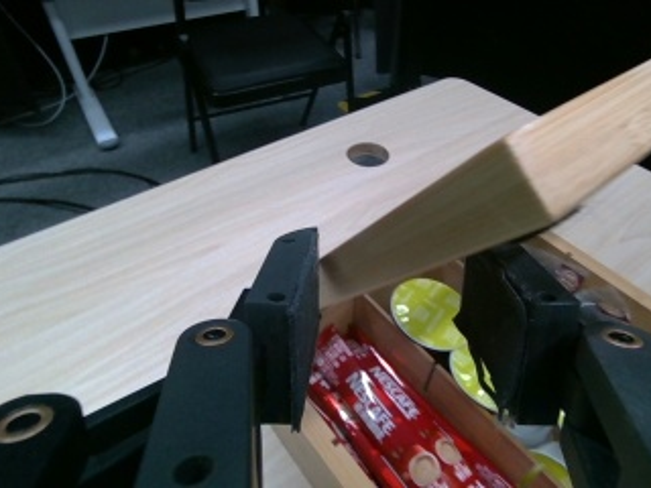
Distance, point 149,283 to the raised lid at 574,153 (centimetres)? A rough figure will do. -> 37 centimetres.
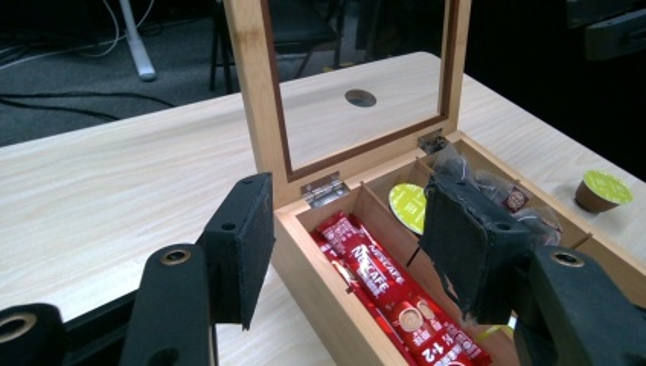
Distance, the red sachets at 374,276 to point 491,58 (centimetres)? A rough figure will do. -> 109 centimetres.
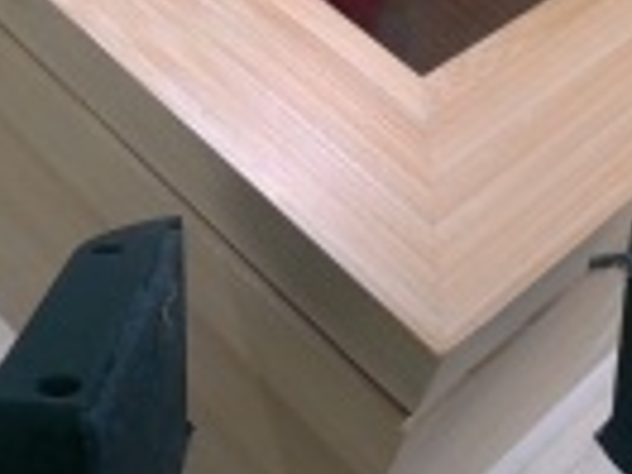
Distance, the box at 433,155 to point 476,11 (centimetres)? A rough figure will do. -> 8 centimetres.
